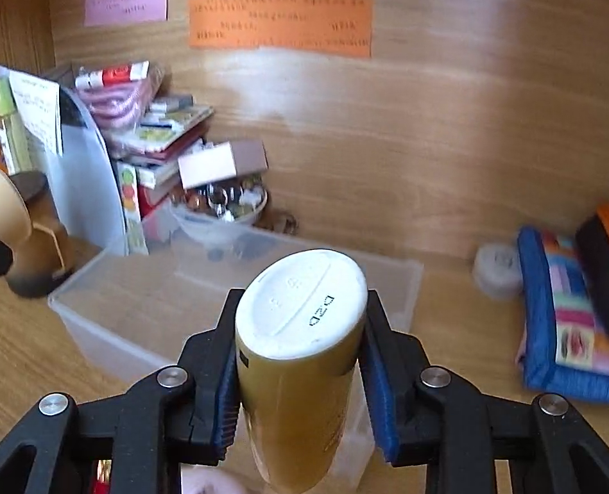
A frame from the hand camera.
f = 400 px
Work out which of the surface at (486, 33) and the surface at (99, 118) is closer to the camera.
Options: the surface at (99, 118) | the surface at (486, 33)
the surface at (486, 33)
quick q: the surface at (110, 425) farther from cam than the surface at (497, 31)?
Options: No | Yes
No
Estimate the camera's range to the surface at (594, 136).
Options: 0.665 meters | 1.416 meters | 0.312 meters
0.312 meters
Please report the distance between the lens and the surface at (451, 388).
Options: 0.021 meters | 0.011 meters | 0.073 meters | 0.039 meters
0.073 meters
